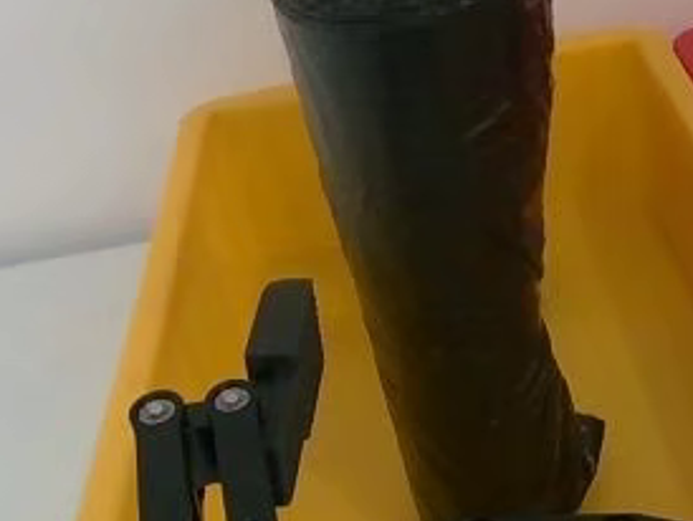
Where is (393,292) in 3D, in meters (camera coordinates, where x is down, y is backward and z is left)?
(0.006, -0.214, -0.010)

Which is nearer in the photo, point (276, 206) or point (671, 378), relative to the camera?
point (671, 378)

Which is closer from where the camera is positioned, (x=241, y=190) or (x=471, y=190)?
(x=471, y=190)

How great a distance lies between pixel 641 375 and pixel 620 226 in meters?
0.078

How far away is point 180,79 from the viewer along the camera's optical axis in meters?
0.411

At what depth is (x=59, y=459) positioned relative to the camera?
34.3cm

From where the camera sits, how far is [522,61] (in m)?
0.183

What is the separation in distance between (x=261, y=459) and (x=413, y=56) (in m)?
0.072

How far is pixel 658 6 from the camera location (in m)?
0.395

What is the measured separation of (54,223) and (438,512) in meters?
0.251

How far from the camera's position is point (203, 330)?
0.315m

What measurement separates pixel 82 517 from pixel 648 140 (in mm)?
228

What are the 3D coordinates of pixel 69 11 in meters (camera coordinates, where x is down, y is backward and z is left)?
(-0.096, -0.394, 0.105)

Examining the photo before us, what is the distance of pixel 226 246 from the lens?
357 mm

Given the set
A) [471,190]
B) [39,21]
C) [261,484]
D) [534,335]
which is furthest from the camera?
[39,21]

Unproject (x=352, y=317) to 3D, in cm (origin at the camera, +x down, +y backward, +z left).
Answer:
(2.0, -36.0, -0.3)

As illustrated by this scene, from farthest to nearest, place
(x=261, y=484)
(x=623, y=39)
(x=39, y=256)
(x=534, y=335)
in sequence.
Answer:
(x=39, y=256), (x=623, y=39), (x=534, y=335), (x=261, y=484)

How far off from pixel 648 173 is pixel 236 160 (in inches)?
6.01

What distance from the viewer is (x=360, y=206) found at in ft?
0.665

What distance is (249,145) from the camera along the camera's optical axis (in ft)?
1.232

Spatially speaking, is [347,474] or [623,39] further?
[623,39]

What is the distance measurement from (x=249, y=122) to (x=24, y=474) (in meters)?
0.137

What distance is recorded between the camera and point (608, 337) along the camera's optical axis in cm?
32.7
